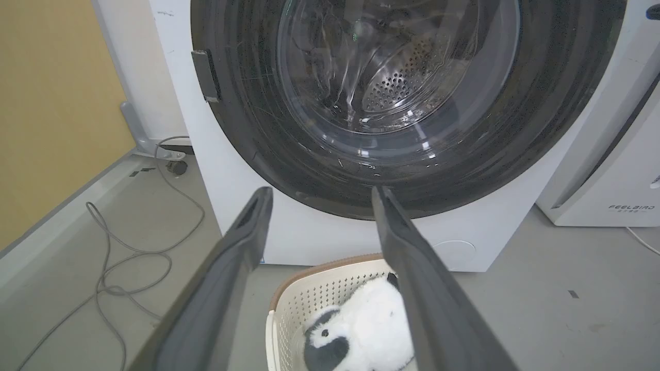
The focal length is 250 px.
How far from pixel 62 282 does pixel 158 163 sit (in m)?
0.53

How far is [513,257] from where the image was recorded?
0.66m

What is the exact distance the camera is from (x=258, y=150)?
37.8 centimetres

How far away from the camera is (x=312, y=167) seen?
1.312 ft

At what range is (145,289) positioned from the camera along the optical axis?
1.915 ft

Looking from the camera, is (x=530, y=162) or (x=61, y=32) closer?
(x=530, y=162)

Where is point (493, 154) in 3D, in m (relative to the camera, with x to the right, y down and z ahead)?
(0.242, -0.036, 0.359)

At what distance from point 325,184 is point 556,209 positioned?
76.3cm

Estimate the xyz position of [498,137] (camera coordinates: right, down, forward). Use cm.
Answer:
(24.3, -6.0, 34.8)

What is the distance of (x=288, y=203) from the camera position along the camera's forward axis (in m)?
0.47

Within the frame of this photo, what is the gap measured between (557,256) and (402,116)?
64.2 centimetres

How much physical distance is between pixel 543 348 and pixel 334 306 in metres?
0.44

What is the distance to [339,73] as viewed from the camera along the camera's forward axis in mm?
378

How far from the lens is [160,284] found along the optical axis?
1.956 ft

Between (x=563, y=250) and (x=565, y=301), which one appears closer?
(x=565, y=301)

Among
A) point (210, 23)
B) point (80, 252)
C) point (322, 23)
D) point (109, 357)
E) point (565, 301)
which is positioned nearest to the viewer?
point (210, 23)

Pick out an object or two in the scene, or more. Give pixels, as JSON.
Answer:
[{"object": "white appliance", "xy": [629, 175]}]

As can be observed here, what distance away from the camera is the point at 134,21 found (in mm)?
773
